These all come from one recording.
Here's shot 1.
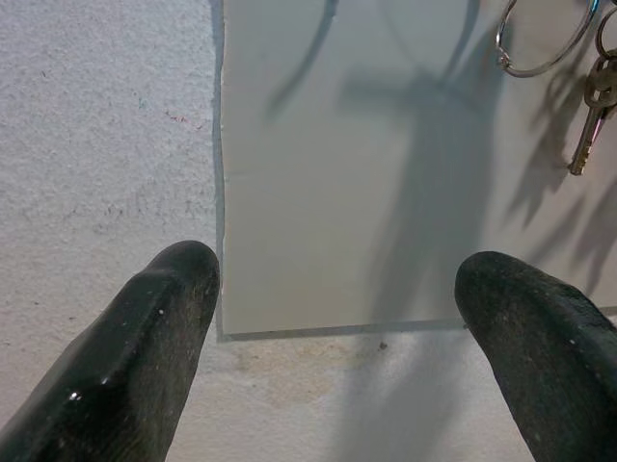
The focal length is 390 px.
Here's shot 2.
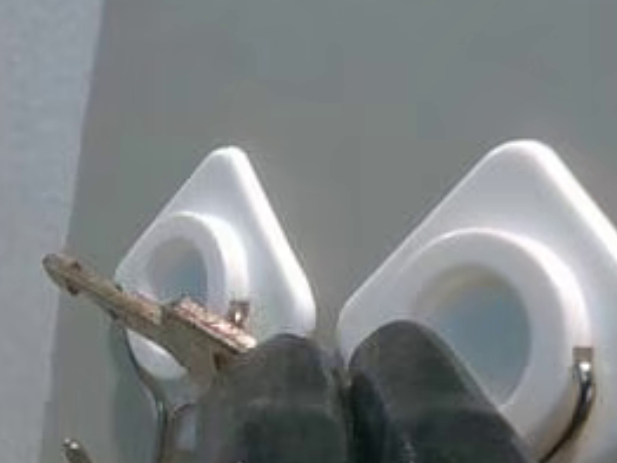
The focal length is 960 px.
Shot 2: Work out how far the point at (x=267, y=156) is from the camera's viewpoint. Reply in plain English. Estimated at 0.159 metres.
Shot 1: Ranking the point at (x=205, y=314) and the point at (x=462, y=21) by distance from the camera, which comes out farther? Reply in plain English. I'd go with the point at (x=462, y=21).
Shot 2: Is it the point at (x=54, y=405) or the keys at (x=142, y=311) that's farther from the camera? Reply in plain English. The point at (x=54, y=405) is further away.
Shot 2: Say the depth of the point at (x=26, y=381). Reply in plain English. About 0.204 metres from the camera.
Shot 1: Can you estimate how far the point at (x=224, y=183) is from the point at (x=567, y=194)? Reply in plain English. About 0.180 metres.
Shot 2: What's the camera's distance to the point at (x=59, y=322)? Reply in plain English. I'd say 0.198 metres.
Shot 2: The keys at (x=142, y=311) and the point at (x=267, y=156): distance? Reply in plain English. Approximately 0.033 metres.
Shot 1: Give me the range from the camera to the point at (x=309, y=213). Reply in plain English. 0.192 metres from the camera.
